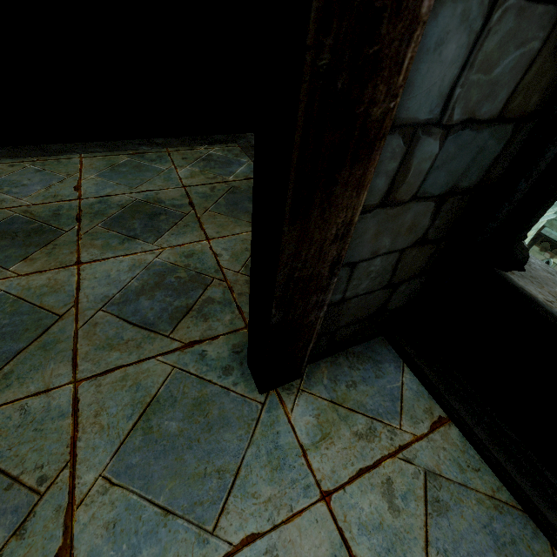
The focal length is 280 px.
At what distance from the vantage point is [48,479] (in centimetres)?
148

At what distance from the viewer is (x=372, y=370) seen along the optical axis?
2107mm

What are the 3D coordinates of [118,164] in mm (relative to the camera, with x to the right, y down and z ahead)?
(-2300, -1649, 4012)

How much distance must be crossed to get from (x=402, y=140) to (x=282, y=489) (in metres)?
1.80

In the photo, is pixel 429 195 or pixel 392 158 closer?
pixel 392 158

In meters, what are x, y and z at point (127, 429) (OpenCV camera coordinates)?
(-0.91, 0.91, 1.68)

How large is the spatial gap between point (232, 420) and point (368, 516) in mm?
903

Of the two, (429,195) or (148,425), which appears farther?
(148,425)

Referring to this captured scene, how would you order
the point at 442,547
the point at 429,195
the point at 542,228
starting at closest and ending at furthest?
the point at 429,195 → the point at 442,547 → the point at 542,228

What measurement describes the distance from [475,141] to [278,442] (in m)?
1.86

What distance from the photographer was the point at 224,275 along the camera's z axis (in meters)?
2.66

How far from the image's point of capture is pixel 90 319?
85.8 inches

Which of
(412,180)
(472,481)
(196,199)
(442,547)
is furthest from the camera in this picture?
(196,199)

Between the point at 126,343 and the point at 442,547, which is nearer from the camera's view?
the point at 442,547

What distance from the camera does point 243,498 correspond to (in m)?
1.50

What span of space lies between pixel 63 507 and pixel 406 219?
2229 millimetres

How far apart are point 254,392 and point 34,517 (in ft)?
4.06

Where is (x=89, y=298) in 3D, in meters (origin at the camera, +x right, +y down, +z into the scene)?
(-1.58, 0.16, 2.32)

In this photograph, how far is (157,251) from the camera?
280 centimetres

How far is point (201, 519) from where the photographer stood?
143cm

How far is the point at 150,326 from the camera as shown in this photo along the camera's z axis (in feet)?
7.18

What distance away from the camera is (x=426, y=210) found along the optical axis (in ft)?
4.40

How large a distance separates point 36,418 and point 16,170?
11.7ft
